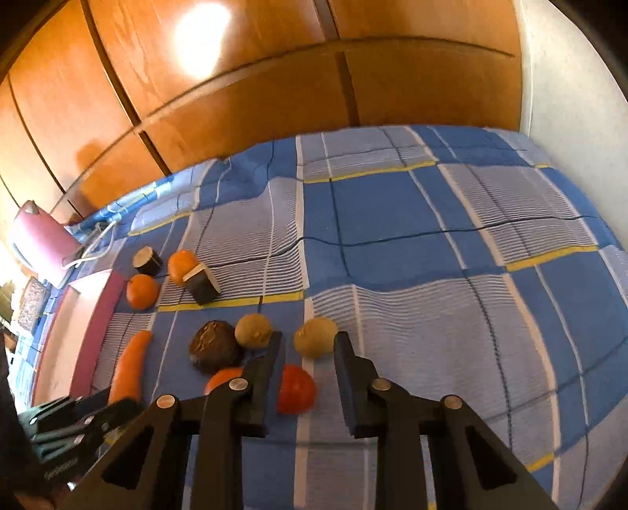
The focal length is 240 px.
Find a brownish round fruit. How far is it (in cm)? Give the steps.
Pixel: (316, 337)
Edge pixels: (309, 359), (321, 316)
Size in the image = √((321 − 309)² + (359 − 316)²) = 45 px
Physical size ≈ 2.8 cm
Depth = focal length × physical size / size in the image = 240 × 2.8 / 45 = 14.9 cm
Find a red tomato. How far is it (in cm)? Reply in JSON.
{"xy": [296, 388], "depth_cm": 12.0}
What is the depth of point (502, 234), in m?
0.165
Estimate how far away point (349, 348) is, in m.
0.099
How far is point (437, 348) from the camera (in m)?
0.130
